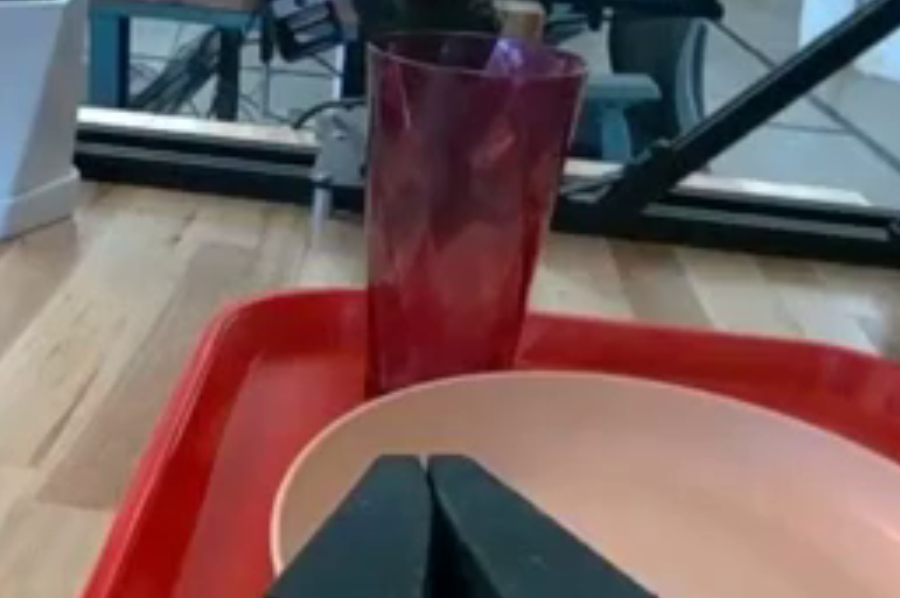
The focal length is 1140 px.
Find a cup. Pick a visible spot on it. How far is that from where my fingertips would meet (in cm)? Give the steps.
Where the fingertips would meet: at (435, 513), depth: about 11.0 cm
Cup: at (474, 96), depth: about 43.3 cm
Forward = object depth - fingertip depth = 43.3 - 11.0 = 32.3 cm
Right of the fingertips: about 4.5 cm
Down from the fingertips: about -10.3 cm
Distance = sqrt(forward^2 + right^2 + down^2) = sqrt(32.3^2 + 4.5^2 + (-10.3)^2) = 34.2 cm
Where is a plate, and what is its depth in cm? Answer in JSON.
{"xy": [817, 554], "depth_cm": 41.6}
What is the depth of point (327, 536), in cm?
8.5
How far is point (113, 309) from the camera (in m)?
0.59
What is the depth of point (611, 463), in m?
0.46
